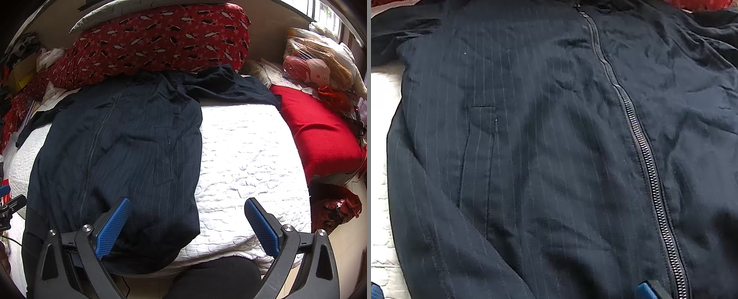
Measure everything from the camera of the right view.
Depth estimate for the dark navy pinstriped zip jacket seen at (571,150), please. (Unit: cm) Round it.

~25 centimetres

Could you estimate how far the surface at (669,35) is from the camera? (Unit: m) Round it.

~0.39 metres

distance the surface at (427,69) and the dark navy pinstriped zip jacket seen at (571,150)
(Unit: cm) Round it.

~17 centimetres

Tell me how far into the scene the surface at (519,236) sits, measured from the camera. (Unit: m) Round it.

~0.21 metres

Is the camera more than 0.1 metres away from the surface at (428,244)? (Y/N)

Y

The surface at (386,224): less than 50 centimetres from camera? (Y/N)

Y

